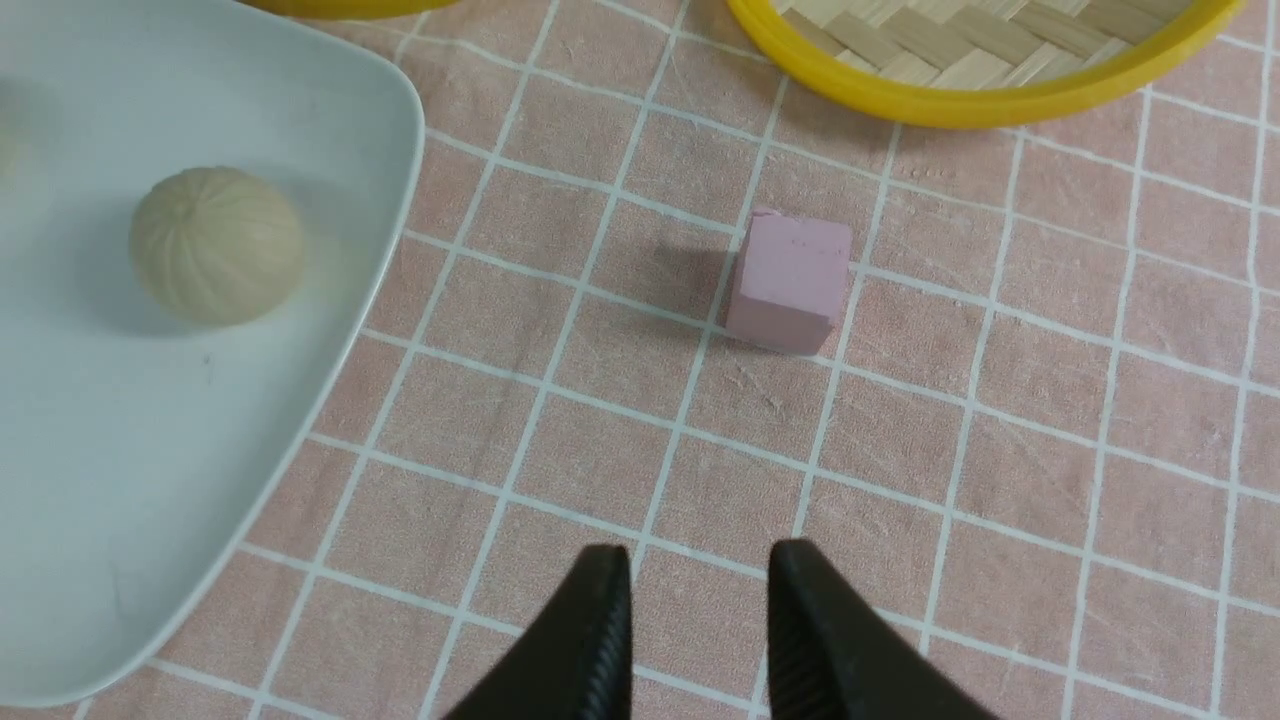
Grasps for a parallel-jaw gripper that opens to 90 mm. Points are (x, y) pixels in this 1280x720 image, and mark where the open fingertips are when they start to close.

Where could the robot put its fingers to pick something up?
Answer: [[700, 276], [858, 312]]

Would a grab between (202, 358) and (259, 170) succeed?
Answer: Yes

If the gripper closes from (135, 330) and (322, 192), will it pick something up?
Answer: Yes

